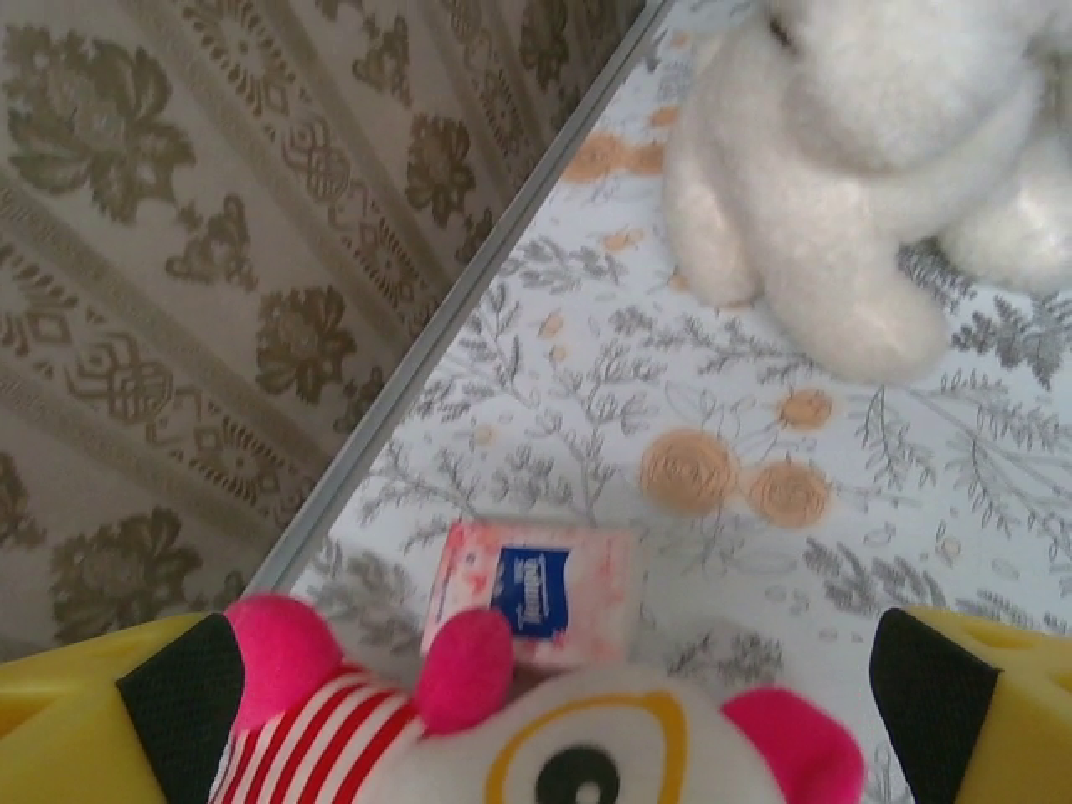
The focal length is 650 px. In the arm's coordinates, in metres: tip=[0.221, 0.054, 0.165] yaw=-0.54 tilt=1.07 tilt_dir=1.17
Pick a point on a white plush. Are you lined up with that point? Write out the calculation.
White plush: at (846, 133)
Where the gripper would land if lowered straight down: (639, 729)
Error right in the picture ~ 0.079 m
Error up in the picture ~ 0.140 m
Picture right, in the arm's axes = (cos(yaw), sin(yaw)) = (cos(-0.54), sin(-0.54)) = (0.858, -0.514)
Picture up, in the arm's axes = (-sin(yaw), cos(yaw)) = (0.514, 0.858)
Move = error right * picture right + error up * picture up = 0.079 * (0.858, -0.514) + 0.140 * (0.514, 0.858) = (0.140, 0.080) m
Goal = tip + move = (0.221, 0.054) + (0.140, 0.080) = (0.361, 0.134) m
Length of the move = sqrt(0.140**2 + 0.080**2) = 0.161 m
Lined up (within 0.02 m)? 0.161 >= 0.02, so no
